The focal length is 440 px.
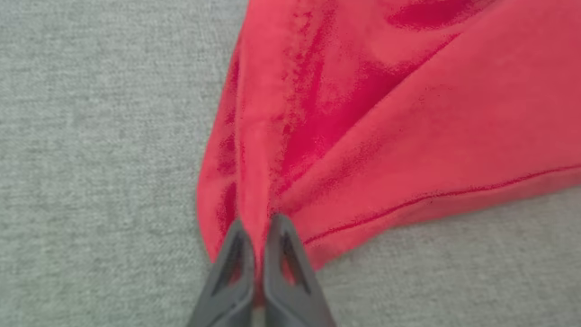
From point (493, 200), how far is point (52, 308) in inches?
4.58

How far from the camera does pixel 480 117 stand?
0.448 ft

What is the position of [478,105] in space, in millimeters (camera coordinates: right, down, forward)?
(56, -17, 137)

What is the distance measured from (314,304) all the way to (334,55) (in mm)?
80

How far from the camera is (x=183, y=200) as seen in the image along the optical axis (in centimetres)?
10.7

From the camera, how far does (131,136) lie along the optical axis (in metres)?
0.118

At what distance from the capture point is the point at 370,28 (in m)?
0.143

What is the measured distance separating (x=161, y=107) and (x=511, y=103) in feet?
0.343

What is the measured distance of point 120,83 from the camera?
0.130 meters

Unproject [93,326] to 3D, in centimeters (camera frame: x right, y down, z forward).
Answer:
(-4.1, 3.4, 8.6)

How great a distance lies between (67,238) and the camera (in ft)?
0.318

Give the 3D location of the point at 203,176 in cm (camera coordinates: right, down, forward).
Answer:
(-2.2, 0.4, 11.2)

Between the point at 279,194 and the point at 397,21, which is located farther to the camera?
the point at 397,21

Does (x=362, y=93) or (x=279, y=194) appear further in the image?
(x=362, y=93)

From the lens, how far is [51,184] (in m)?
0.106

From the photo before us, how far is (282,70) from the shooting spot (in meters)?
0.122

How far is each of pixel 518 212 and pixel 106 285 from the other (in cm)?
11.0

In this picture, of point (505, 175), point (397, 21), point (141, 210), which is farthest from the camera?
point (397, 21)

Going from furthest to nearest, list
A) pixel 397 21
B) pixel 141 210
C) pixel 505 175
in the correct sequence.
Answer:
pixel 397 21, pixel 505 175, pixel 141 210

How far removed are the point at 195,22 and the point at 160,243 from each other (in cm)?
8.4

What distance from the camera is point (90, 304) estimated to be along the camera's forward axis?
8.8cm

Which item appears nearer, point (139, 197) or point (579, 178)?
point (139, 197)

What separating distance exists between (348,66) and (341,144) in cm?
2.6
